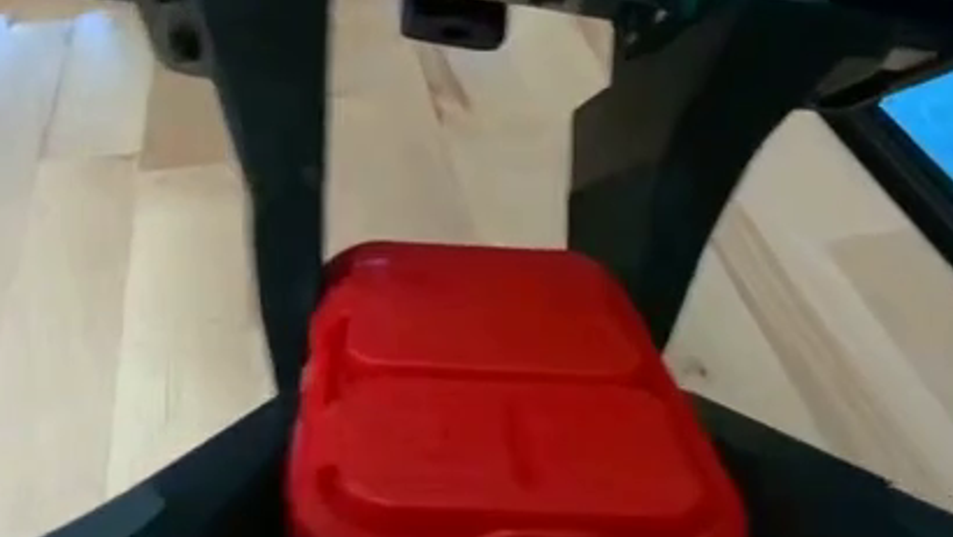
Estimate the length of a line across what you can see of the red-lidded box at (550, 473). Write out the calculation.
True size ≈ 4.5 cm
Endpoints: (289, 473), (724, 473)
Size in pixels = 724 - 289 = 435 px
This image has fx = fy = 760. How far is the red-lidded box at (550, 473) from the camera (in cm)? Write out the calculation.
Depth = focal length · true size / size in pixels = 760 · 4.5 / 435 = 7.9 cm
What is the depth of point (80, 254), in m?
0.31
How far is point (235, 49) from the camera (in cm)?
10.4
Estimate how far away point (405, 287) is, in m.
0.10
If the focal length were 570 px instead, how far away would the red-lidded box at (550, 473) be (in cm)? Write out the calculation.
Depth = focal length · true size / size in pixels = 570 · 4.5 / 435 = 5.9 cm
